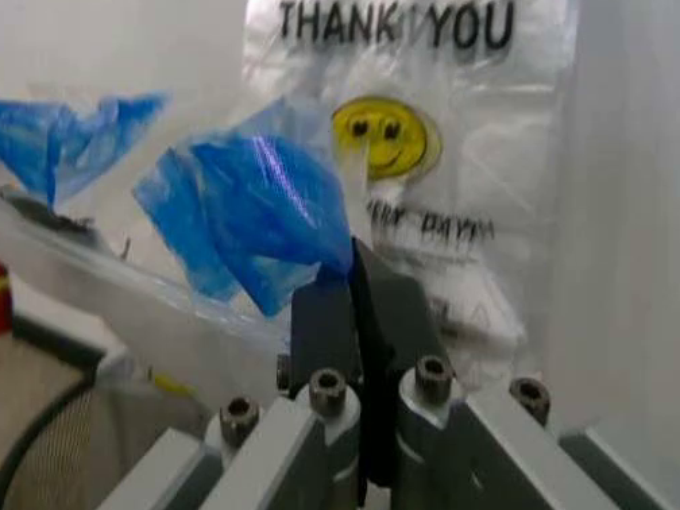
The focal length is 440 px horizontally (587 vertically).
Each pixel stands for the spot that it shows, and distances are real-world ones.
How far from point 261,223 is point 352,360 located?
0.049 metres

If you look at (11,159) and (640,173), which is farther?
(640,173)

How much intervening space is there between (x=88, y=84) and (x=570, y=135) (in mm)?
658

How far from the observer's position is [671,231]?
0.418 metres

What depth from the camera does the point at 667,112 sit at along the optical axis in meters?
0.403

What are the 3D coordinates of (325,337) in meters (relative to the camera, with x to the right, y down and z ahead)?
(-0.004, 0.014, 0.101)

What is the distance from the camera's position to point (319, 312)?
0.109 metres

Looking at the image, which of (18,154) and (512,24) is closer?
(18,154)

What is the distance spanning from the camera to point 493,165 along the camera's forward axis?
0.408 metres

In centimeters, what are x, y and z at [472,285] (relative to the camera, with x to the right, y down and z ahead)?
(12.3, 2.2, 42.2)

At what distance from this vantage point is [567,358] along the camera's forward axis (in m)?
0.467

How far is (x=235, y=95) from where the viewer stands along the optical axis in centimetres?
55.4

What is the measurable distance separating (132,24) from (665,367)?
70.3 cm

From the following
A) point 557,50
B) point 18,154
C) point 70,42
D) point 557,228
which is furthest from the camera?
point 70,42

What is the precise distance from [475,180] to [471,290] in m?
0.077

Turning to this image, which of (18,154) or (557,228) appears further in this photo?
(557,228)

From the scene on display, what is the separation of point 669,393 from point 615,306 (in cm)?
7.8

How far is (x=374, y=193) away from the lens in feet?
1.478

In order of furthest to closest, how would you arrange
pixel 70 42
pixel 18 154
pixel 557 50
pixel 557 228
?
pixel 70 42 > pixel 557 228 > pixel 557 50 > pixel 18 154

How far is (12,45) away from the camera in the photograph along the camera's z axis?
698mm

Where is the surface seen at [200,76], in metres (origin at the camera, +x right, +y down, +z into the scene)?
(-0.188, -0.179, 0.573)

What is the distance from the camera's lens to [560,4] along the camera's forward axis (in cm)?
36.4

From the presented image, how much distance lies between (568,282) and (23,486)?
28.04 inches
